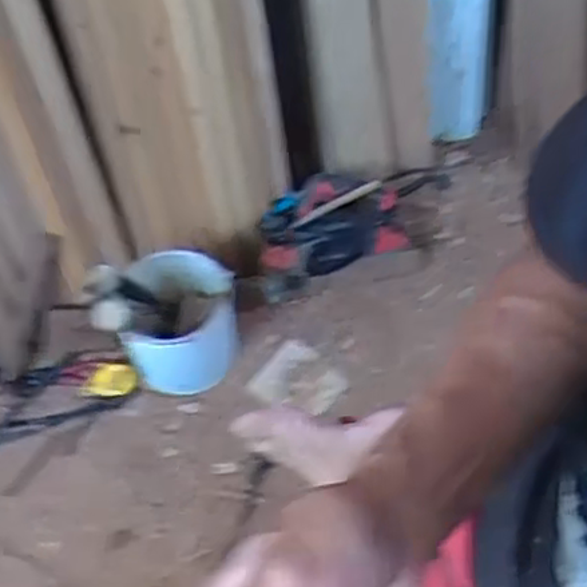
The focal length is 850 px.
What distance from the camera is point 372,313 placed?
1.497 metres

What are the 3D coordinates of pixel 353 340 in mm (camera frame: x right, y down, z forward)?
(105, 81, 1470)

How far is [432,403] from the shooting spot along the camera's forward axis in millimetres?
433

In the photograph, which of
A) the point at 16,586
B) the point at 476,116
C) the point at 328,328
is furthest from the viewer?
the point at 476,116

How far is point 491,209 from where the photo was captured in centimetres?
161.3

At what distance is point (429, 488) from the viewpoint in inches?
15.74

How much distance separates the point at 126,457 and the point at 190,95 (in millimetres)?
604

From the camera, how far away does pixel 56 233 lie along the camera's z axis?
4.711 ft

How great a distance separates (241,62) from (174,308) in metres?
0.418

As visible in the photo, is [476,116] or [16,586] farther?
[476,116]

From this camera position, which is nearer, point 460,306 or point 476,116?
point 460,306

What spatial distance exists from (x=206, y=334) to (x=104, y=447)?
0.297 metres

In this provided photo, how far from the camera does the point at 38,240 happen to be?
143.1 centimetres

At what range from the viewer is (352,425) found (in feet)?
2.444

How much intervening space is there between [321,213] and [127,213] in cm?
33.9

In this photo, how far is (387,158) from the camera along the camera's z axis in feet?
5.699

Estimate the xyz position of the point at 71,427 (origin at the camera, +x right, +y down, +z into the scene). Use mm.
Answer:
(-382, 231, 1484)

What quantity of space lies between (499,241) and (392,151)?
1.010 ft

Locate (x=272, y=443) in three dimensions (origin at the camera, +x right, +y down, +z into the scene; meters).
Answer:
(-0.021, 0.146, 0.831)

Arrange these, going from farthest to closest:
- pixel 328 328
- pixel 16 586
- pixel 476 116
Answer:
1. pixel 476 116
2. pixel 328 328
3. pixel 16 586

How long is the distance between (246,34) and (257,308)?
0.449 m

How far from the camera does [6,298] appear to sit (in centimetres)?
146.6
